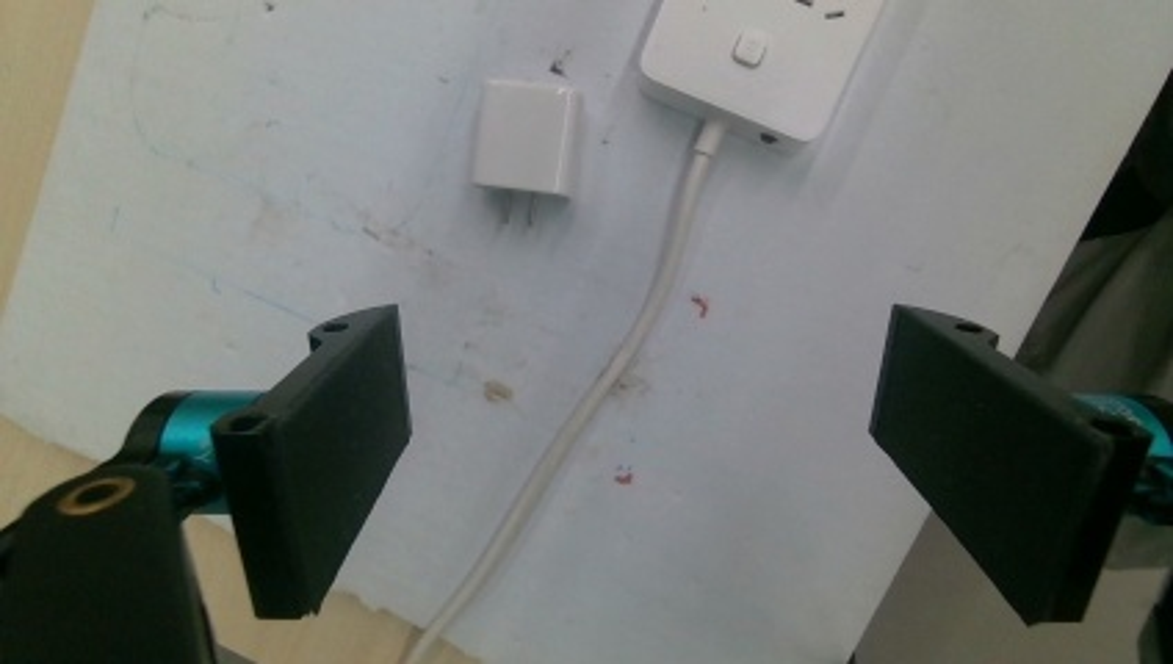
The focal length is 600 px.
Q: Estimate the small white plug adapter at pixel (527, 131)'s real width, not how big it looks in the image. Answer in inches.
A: around 1.8 inches
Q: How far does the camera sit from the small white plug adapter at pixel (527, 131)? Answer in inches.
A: around 10.9 inches
